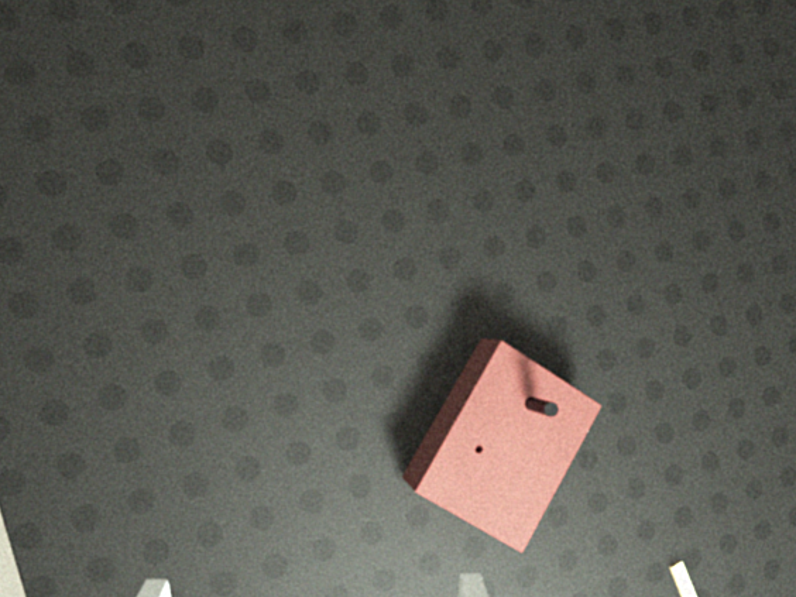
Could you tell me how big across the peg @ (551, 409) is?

0.9 centimetres

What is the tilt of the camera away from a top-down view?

15 degrees

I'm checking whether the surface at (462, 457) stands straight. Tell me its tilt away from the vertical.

90 degrees

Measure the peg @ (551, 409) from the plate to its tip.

2.5 centimetres

